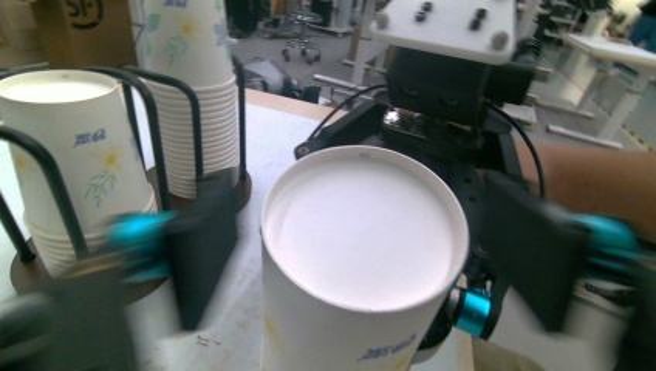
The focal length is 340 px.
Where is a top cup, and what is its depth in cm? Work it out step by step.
Position in the image: (187, 53)
Opposite edges: (146, 43), (228, 43)
Span in pixels = 228 - 146 = 82 px
True span ≈ 5.9 cm
Depth = focal length · true span / span in pixels = 340 · 5.9 / 82 = 24.5 cm
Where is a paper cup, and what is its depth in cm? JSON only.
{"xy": [365, 237], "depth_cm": 8.8}
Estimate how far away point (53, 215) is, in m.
0.186
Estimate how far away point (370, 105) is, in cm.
17.4
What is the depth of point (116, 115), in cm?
18.9
